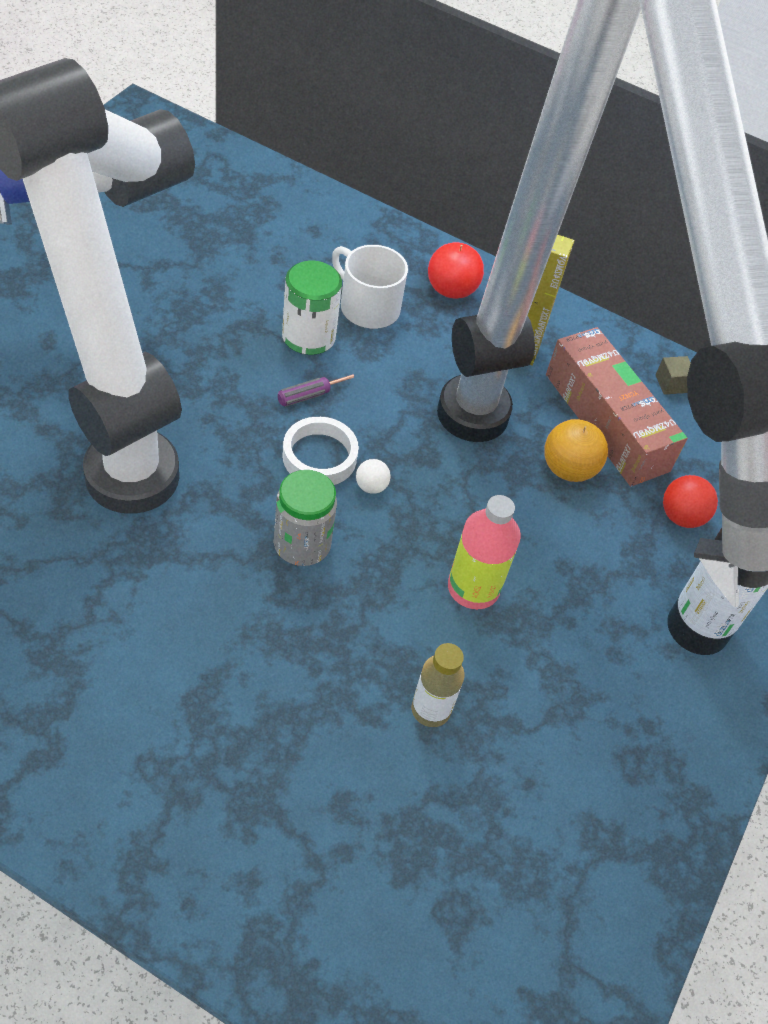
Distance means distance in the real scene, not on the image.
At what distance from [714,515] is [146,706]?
75.6 centimetres

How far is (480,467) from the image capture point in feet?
4.862

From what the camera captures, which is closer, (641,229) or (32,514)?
(32,514)

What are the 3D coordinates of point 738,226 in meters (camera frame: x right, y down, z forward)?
(0.267, -0.215, 0.860)

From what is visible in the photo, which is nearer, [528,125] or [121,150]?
[121,150]

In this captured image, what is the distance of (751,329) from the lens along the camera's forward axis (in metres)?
0.850

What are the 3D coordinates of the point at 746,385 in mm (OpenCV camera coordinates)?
(262, -91, 827)

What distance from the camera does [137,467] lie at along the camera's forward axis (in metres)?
1.341

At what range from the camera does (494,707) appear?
50.42 inches

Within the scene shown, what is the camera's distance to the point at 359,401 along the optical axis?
5.000 ft

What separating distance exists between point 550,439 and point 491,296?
0.220m

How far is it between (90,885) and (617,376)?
0.895 metres

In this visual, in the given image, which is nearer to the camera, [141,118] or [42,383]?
[141,118]

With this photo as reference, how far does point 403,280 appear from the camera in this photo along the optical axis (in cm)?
156.2

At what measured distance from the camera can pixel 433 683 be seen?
1.187 m

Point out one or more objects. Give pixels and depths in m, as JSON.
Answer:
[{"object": "bottle", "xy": [439, 686], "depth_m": 1.186}]

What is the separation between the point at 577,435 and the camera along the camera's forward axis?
143.5cm

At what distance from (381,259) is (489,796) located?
0.776 meters
